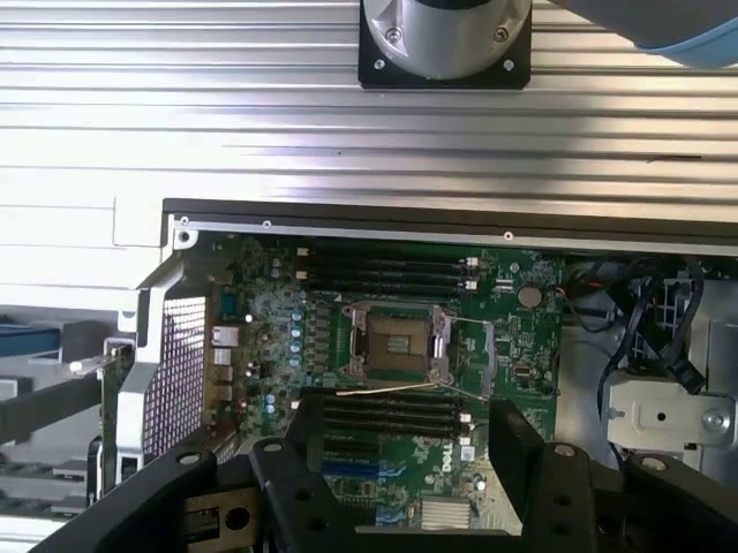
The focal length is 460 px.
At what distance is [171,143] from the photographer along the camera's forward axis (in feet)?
1.47

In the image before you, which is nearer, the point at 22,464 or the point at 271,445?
the point at 271,445

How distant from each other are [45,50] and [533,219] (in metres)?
0.52

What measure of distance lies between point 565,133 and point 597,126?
31 mm

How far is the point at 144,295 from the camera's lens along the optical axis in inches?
11.24

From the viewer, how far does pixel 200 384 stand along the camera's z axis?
37.7cm

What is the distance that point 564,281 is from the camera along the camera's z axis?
400 millimetres

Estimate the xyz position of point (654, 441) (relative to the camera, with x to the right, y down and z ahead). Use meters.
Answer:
(0.202, 0.113, 0.317)

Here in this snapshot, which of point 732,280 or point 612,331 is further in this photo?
point 612,331

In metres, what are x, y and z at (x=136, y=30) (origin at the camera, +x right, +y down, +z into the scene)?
(-0.234, -0.255, 0.454)

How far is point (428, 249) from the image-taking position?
406 mm

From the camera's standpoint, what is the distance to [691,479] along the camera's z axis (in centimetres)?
8.7

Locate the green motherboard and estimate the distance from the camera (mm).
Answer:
(518, 333), 402 mm

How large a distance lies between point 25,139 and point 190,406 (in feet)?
1.11

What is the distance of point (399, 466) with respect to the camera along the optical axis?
410mm

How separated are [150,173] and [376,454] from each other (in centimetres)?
34.8

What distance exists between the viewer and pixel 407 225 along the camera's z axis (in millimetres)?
259

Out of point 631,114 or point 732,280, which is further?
point 631,114
